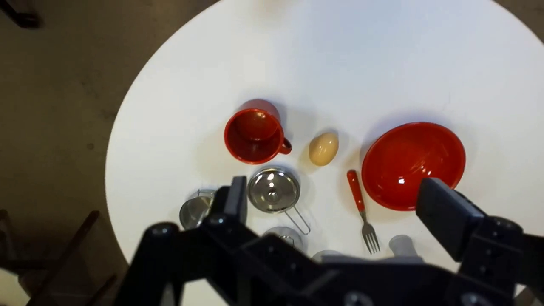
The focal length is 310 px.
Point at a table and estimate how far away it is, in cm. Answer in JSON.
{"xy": [191, 85], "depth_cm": 53.6}
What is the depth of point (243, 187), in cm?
14.5
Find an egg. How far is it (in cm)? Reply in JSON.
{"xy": [324, 149], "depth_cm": 52.7}
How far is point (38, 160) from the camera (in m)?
1.613
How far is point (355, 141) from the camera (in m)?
0.557
